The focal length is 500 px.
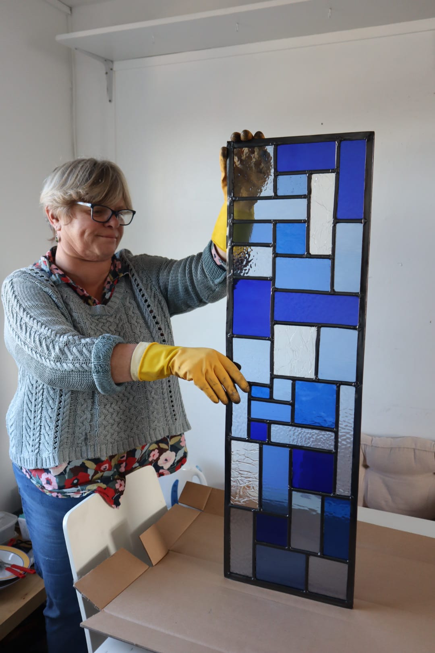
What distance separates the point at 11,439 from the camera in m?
1.20

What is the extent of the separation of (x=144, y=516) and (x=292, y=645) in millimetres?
506

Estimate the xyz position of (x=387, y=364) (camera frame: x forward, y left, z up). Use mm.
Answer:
(2012, -690, -153)

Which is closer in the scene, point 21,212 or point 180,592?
point 180,592

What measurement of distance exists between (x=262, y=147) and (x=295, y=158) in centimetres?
7

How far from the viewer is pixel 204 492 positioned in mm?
1249

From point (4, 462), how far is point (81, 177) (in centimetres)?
140

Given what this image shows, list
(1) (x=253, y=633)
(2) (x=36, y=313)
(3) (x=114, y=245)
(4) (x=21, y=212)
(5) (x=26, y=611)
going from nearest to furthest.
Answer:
(1) (x=253, y=633)
(2) (x=36, y=313)
(3) (x=114, y=245)
(5) (x=26, y=611)
(4) (x=21, y=212)

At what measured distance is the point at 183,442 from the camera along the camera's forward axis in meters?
1.35

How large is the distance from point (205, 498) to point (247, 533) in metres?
0.23

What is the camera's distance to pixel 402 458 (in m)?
1.96

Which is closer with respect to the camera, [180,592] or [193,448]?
[180,592]

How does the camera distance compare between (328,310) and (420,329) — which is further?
(420,329)

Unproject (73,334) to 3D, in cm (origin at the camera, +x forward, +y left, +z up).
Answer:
(96, 28, -2)

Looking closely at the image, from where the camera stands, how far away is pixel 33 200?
215 centimetres

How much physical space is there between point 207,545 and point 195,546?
3 cm

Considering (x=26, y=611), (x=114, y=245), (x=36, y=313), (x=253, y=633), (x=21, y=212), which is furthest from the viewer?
(x=21, y=212)

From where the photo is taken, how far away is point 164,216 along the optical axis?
2.31 metres

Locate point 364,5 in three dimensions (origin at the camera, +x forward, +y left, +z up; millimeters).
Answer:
(1639, -487, 1063)

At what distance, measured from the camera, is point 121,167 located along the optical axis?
236 centimetres

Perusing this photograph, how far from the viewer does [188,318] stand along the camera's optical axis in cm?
233

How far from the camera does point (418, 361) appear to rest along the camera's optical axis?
1.97 meters

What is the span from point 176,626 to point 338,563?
326mm
